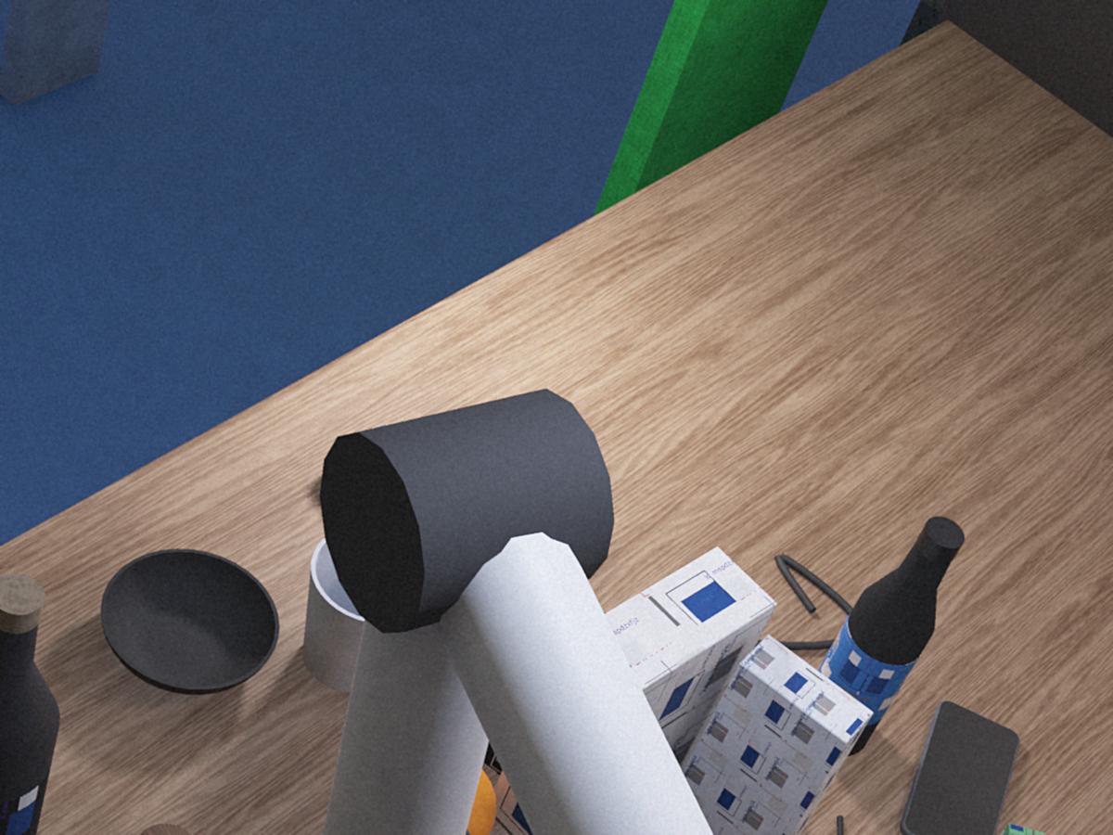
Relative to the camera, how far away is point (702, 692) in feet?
5.467

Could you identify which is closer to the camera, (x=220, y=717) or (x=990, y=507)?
(x=220, y=717)

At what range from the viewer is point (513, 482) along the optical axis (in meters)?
1.192

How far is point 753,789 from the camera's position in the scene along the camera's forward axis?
5.498 ft

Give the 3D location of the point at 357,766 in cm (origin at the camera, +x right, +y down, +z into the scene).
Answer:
(-11.0, 19.3, 131.2)

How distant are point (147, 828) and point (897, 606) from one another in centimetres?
55.5

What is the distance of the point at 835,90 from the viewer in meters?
2.456

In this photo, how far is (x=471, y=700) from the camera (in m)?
1.202

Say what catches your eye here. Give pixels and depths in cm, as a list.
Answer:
- bowl [189, 621]: 174.2 cm
- bottle [892, 624]: 172.8 cm

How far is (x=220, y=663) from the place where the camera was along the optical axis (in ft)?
5.651

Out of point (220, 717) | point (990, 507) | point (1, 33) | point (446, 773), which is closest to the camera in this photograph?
point (446, 773)

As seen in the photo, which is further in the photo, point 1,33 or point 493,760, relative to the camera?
point 1,33

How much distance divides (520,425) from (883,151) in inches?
49.95

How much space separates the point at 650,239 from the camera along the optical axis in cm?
220.3

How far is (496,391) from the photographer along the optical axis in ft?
6.578

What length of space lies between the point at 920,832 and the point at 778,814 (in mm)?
167

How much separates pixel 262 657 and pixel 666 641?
0.308 metres

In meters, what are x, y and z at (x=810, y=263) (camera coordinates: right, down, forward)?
(0.239, -0.146, 2.244)
